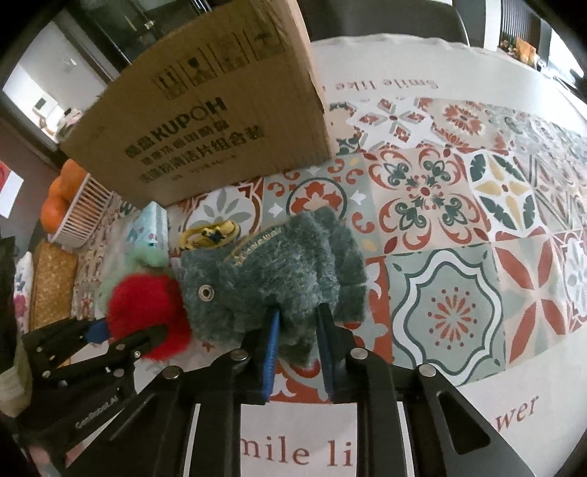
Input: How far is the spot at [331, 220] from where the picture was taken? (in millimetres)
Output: 143 millimetres
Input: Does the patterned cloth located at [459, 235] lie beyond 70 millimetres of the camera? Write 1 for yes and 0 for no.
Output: 1
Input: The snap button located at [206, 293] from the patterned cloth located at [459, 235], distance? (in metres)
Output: 0.183 metres
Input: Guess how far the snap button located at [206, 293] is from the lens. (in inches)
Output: 5.1 inches
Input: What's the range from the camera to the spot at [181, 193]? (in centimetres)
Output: 20.9 centimetres
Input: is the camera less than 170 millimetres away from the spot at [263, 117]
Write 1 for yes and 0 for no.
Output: 1
